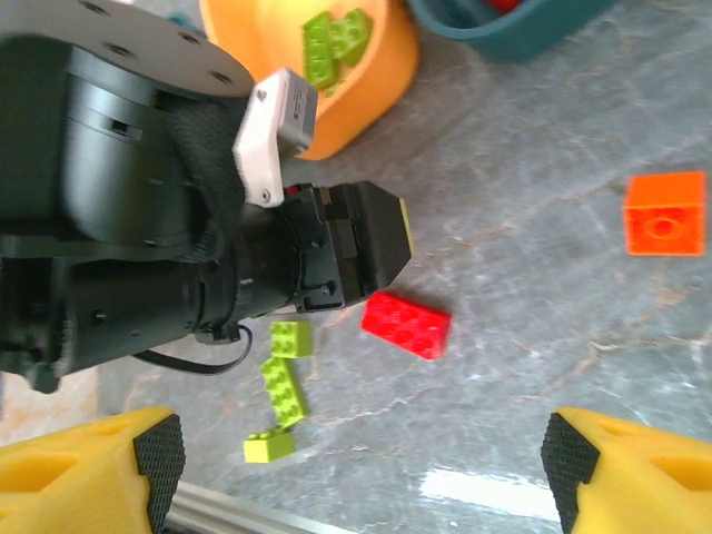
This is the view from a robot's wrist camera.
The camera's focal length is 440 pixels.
Of the left or right border of the picture, which does the orange lego at (663,208) sit nearer to?
Right
If you guide a person sharing the camera's view toward the orange lego at (663,208) by clock directions, with 12 straight ahead, is it closer to 9 o'clock or 3 o'clock?
3 o'clock
